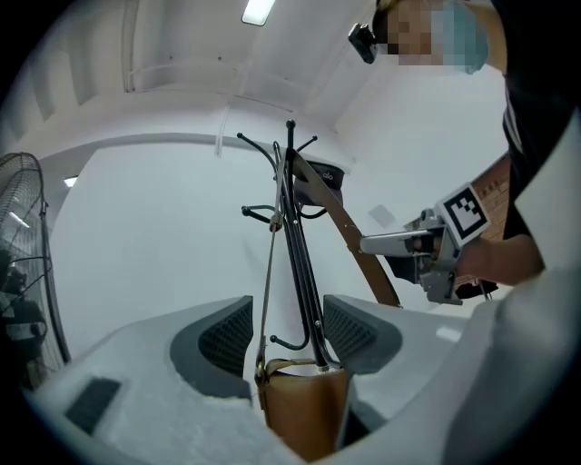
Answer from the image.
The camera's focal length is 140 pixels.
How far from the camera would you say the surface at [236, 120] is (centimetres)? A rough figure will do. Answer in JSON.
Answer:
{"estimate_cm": 97}
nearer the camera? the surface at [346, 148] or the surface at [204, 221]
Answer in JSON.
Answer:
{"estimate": "surface at [204, 221]"}
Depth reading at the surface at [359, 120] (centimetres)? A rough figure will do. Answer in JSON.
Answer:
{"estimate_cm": 139}
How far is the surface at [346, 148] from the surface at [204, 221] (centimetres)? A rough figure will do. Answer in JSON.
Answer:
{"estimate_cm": 187}
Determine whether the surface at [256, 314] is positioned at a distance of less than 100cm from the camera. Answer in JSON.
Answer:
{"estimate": true}
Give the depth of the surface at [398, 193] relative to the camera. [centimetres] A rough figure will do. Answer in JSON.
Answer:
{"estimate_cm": 108}
